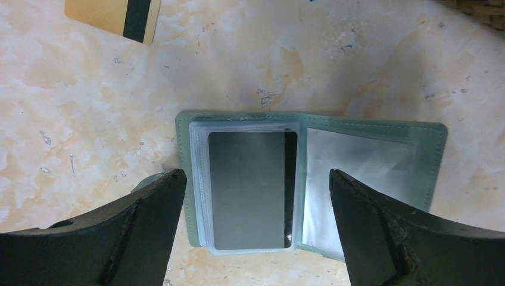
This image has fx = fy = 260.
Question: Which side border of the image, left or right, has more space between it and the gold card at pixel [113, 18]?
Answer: right

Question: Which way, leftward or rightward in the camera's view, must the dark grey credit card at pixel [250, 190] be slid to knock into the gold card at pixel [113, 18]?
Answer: leftward

